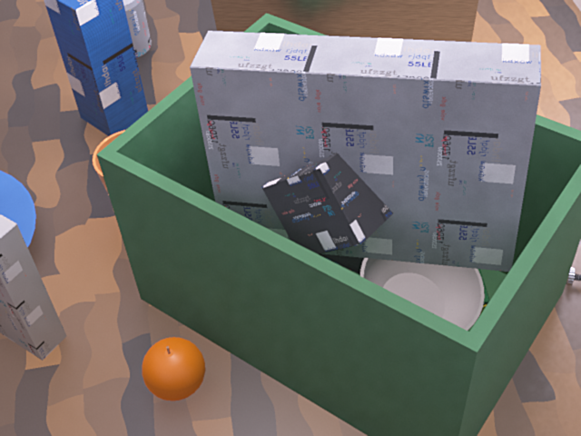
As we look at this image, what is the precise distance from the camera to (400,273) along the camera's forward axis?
787 mm

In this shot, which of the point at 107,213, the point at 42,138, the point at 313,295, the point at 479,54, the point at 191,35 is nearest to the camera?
the point at 479,54

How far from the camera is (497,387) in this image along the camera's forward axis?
0.755 metres

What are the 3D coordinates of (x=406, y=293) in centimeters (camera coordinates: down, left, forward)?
(7.2, -10.9, 77.6)

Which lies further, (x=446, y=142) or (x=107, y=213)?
(x=107, y=213)

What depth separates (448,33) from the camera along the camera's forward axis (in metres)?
1.001

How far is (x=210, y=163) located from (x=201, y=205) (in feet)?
0.124

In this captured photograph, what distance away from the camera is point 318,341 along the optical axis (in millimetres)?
722

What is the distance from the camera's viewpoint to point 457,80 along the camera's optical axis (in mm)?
597

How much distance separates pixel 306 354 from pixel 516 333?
0.614 feet

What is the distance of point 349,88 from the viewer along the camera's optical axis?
2.035 feet

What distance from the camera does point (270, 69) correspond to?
0.625m

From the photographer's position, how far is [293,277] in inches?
26.54

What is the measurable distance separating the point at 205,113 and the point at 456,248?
0.245 meters

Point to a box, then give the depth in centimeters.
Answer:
(386, 125), 63.8 centimeters

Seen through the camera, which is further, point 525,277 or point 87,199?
point 87,199

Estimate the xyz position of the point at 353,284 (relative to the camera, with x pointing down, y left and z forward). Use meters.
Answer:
(0.051, -0.049, 0.632)

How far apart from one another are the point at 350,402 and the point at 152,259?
0.240m
